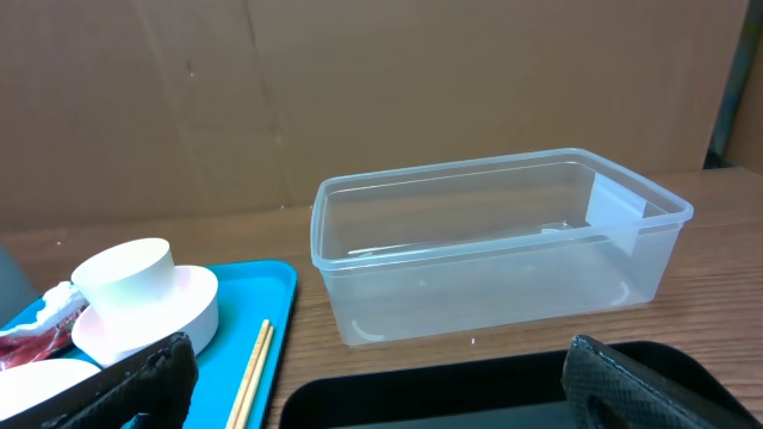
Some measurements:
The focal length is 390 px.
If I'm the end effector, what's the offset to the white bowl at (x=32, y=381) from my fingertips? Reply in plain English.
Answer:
Should be 29.1 cm to the left, 19.2 cm down and 16.1 cm forward.
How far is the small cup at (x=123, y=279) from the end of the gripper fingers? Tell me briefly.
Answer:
Close to 30.5 cm.
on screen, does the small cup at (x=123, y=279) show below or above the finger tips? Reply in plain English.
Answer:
The small cup at (x=123, y=279) appears above the finger tips in the photo.
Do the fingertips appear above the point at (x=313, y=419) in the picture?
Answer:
Yes.
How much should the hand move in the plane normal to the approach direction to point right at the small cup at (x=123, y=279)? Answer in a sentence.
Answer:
To center the small cup at (x=123, y=279) on the tool axis, the gripper moves 21.1 cm to the left and 11.0 cm down.
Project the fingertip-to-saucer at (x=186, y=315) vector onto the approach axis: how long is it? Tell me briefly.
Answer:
Roughly 21.0 cm ahead of the tips.
